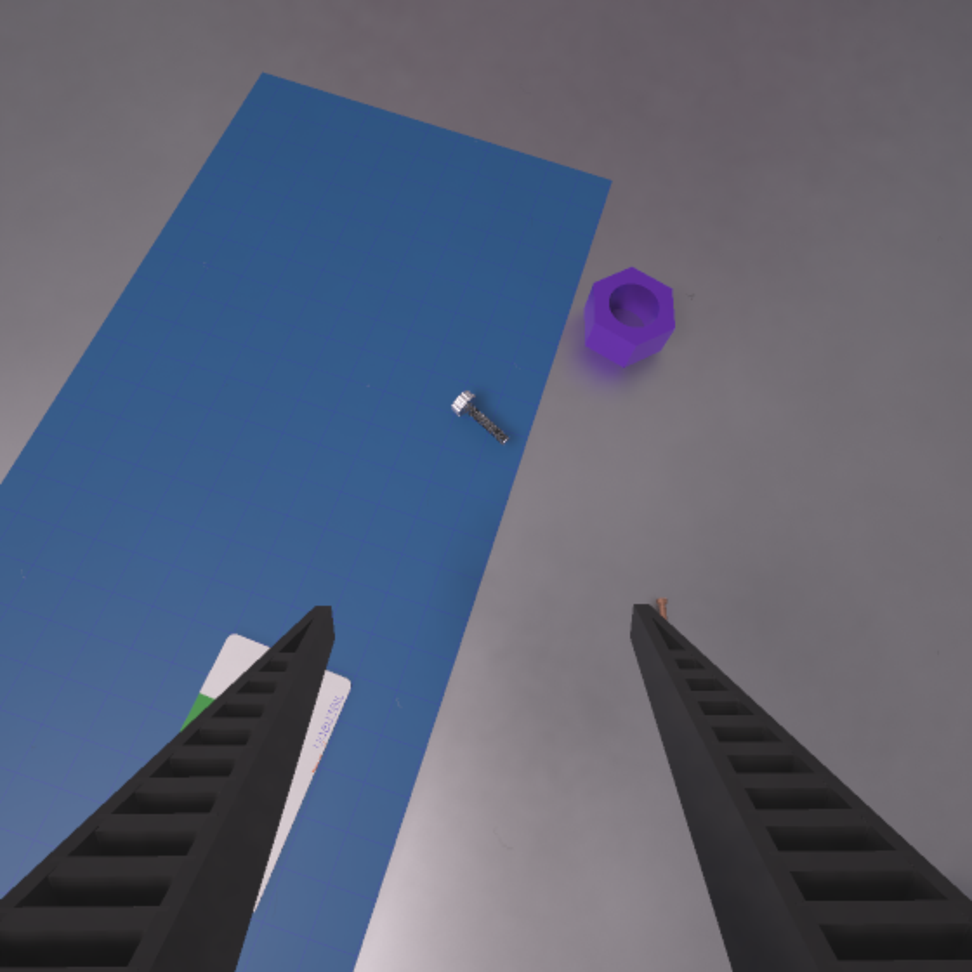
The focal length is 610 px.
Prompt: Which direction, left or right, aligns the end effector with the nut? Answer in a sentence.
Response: For alignment with the nut, the direction of travel is right.

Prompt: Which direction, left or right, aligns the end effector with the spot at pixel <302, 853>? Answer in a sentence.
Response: For alignment with the spot at pixel <302, 853>, the direction of travel is left.

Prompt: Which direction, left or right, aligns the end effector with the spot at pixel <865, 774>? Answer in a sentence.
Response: For alignment with the spot at pixel <865, 774>, the direction of travel is right.

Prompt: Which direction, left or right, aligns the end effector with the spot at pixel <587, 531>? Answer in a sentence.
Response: For alignment with the spot at pixel <587, 531>, the direction of travel is right.

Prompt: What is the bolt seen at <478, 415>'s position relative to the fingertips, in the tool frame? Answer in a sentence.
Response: For the tool tip to get to the bolt seen at <478, 415>, move it 0.2 cm to the left, 2.0 cm up and 13.0 cm forward.

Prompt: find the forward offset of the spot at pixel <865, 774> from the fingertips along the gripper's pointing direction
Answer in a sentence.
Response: The fingertips would draw even with the spot at pixel <865, 774> after a forward move of 4.4 cm.

